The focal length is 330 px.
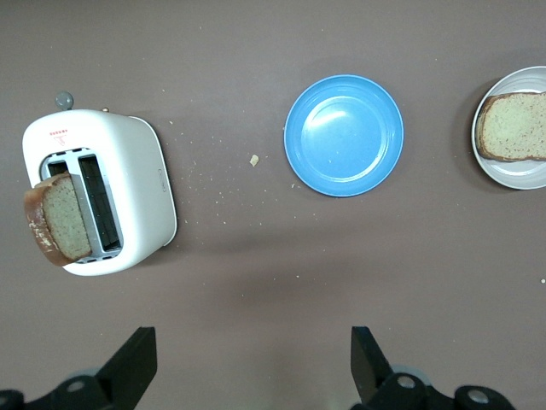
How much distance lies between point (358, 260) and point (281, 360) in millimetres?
250

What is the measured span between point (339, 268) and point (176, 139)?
1.228ft

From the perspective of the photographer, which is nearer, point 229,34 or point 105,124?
point 105,124

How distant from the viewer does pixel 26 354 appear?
0.66m

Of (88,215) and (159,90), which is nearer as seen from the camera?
(88,215)

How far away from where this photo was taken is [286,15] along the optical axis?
543mm

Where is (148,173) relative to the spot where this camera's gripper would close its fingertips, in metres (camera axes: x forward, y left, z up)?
(0.332, 0.182, 0.115)

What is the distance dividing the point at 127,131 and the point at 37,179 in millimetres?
131

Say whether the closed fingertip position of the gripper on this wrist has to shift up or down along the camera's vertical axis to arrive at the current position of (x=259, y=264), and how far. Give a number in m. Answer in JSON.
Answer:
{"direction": "down", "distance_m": 0.041}

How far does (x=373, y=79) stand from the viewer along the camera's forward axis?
558 mm

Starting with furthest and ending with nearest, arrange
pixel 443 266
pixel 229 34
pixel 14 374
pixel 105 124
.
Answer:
pixel 14 374 > pixel 443 266 > pixel 229 34 > pixel 105 124

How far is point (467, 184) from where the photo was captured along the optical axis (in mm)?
583

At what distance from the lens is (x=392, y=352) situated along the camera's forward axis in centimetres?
63.7

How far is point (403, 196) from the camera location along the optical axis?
0.59 m

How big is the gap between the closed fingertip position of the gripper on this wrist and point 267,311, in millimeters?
483

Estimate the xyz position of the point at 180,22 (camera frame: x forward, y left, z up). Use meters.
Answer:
(0.548, 0.159, 0.310)

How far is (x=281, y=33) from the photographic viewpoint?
1.797 ft

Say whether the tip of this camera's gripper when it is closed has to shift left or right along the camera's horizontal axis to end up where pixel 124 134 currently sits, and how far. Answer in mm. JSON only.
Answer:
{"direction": "left", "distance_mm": 198}

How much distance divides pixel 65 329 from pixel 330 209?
1.856 ft

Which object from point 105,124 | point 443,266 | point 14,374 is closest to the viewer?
point 105,124

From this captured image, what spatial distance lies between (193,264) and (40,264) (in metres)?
0.29

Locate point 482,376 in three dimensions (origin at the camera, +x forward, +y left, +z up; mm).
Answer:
(641, -405, -328)

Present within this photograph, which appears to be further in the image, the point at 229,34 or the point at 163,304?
the point at 163,304

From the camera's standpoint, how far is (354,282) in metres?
0.62

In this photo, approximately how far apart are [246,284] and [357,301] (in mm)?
211

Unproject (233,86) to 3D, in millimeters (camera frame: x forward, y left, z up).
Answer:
(563, 72, 208)

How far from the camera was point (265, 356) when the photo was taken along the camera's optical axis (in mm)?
645
